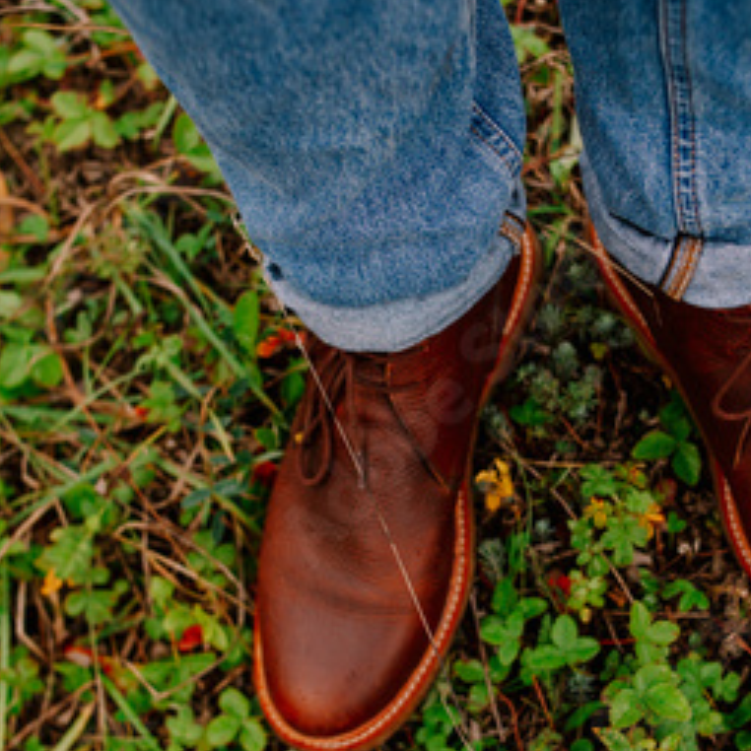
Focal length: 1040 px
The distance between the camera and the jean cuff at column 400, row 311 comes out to 0.441 m.
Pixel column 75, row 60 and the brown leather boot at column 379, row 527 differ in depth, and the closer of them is the brown leather boot at column 379, row 527.
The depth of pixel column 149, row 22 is 0.307 m.
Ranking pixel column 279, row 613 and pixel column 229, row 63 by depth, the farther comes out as pixel column 279, row 613.
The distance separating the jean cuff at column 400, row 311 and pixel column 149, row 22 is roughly 0.165 m.
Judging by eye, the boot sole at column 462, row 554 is 0.540 m from the camera.
